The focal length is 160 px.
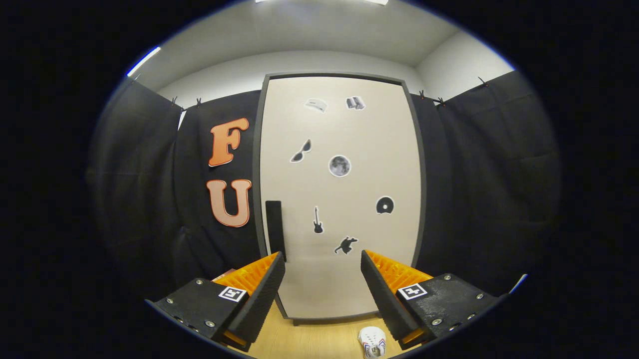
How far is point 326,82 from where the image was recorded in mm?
328

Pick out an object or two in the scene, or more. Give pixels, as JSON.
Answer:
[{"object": "shoe", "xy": [373, 341]}]

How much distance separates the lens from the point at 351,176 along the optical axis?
1.094 ft

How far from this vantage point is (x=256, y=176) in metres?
0.323

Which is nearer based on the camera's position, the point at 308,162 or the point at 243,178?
the point at 308,162

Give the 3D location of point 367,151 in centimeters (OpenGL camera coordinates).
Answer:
(9.2, 8.5, -33.5)

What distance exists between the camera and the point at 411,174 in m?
0.341

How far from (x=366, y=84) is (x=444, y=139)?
82.8 centimetres

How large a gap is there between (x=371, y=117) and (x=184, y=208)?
1181mm

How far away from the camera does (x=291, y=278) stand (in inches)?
13.02

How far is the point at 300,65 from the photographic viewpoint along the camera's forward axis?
3.282ft

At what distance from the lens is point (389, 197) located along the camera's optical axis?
33.9 centimetres

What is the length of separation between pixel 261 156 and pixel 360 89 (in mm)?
302

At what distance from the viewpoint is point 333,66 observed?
1.030 m

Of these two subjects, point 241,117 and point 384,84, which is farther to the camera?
point 241,117

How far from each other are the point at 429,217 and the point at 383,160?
74.3 centimetres

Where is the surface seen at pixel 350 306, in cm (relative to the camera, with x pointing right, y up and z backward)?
(7.7, -40.7, -34.7)
